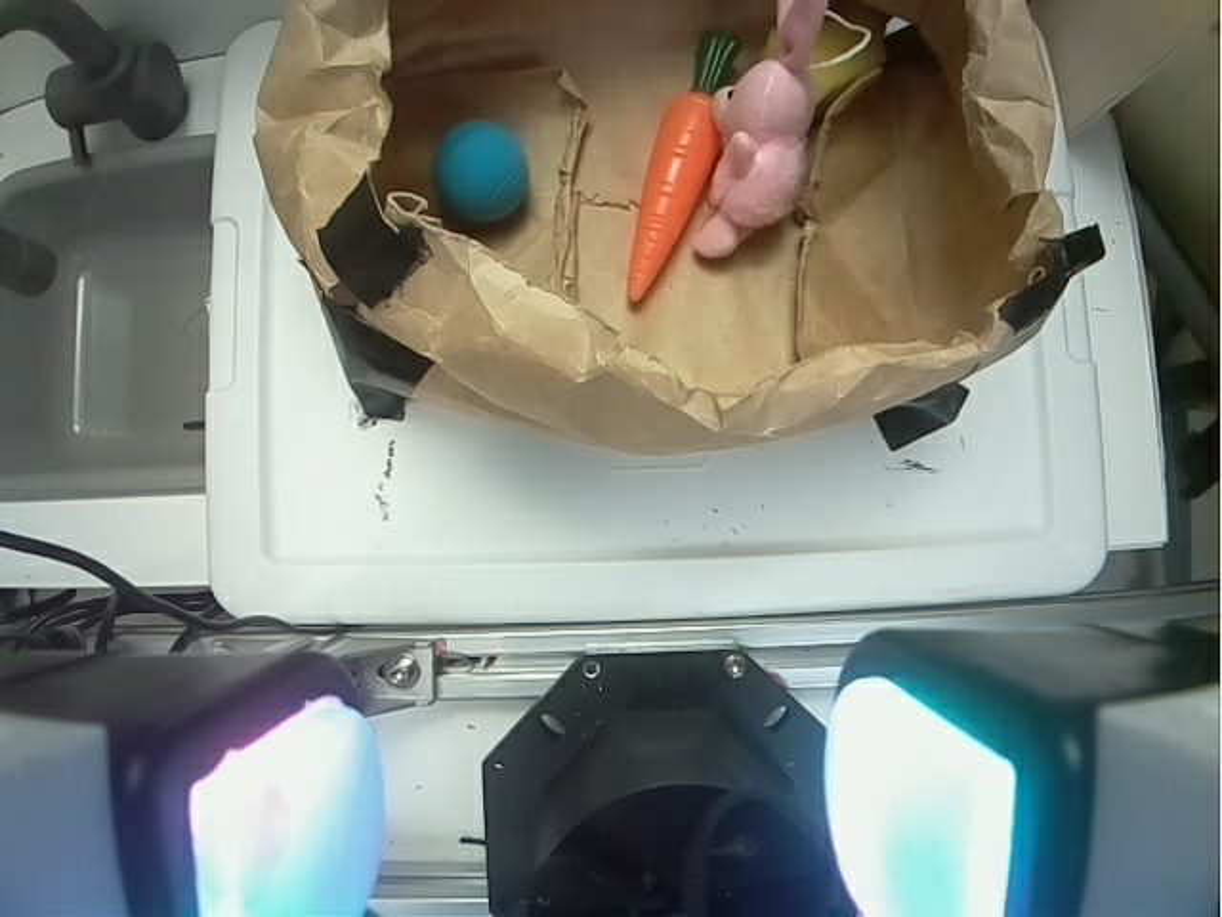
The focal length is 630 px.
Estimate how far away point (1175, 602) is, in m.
0.271
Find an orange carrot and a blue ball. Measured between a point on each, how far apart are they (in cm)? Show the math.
Orange carrot: at (669, 186), depth: about 27.0 cm
Blue ball: at (480, 170), depth: about 25.5 cm
Difference in the image plane: about 8.0 cm
Depth difference = 27.0 - 25.5 = 1.5 cm
Distance = sqrt(difference in the image plane^2 + depth difference^2) = sqrt(8.0^2 + 1.5^2) = 8.1 cm
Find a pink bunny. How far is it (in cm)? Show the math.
Pixel: (760, 142)
Opposite edges: (718, 121), (806, 137)
Span in pixels = sqrt((806 - 718)^2 + (137 - 121)^2) = 89 px
Actual span: about 3.6 cm
Distance = focal length * actual span / span in pixels = 630 * 3.6 / 89 = 25.5 cm
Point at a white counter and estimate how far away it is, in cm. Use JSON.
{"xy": [669, 516], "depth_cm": 27.9}
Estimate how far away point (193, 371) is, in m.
0.295
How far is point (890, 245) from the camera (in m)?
0.285
